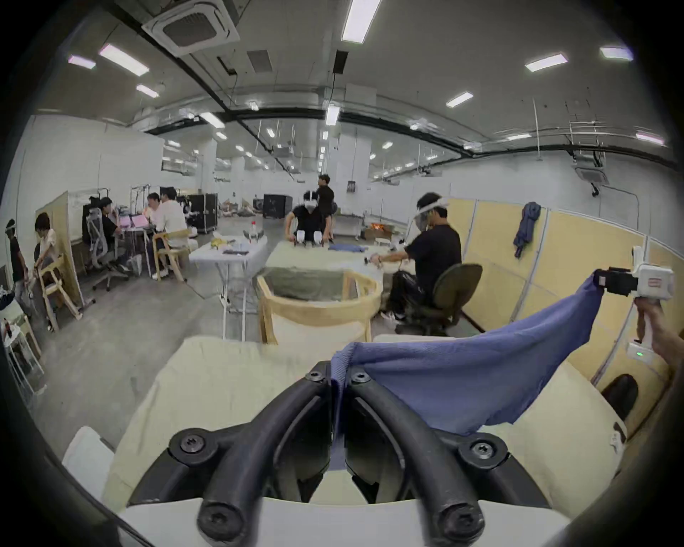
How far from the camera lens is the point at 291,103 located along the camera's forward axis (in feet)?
14.46

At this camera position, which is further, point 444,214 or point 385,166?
point 385,166

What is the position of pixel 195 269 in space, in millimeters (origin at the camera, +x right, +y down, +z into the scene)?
(-2263, -79, 2589)

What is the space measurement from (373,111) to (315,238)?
5433 mm

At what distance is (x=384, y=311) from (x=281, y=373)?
1.47 meters

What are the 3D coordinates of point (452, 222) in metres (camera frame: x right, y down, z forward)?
(1.453, -0.693, 2.368)

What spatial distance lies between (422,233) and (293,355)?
1.21 metres

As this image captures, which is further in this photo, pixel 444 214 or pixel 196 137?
pixel 196 137

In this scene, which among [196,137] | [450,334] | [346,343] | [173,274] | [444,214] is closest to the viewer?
[346,343]

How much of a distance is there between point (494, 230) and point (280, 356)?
2.21 meters

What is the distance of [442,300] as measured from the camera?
4.259ft

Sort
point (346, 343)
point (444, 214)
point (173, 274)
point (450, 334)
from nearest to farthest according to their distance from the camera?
point (346, 343) < point (444, 214) < point (450, 334) < point (173, 274)

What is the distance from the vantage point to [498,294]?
159.8 cm

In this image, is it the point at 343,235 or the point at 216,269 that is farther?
the point at 343,235

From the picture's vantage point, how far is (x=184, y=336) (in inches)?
49.91

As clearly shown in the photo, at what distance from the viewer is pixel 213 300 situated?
1863 millimetres

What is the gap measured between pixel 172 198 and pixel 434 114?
8421 millimetres

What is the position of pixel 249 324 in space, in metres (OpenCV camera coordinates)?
(-0.818, 0.442, 1.635)

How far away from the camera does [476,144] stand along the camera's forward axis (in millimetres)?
5668

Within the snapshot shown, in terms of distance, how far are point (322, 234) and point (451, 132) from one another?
24.854ft

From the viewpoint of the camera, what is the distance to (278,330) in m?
0.90

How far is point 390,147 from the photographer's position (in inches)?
275.79

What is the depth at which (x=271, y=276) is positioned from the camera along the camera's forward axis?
1594 millimetres
